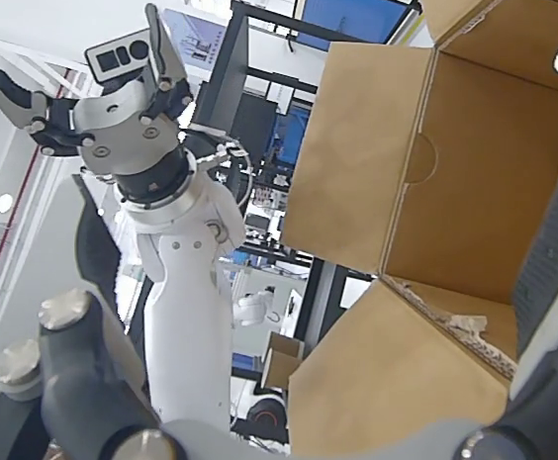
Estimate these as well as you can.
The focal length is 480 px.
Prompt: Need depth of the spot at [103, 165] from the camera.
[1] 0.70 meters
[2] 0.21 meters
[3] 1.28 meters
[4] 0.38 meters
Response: [4]

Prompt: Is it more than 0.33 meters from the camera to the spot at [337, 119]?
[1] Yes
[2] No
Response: [1]

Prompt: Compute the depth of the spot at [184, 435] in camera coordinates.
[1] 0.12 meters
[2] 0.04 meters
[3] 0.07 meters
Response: [3]

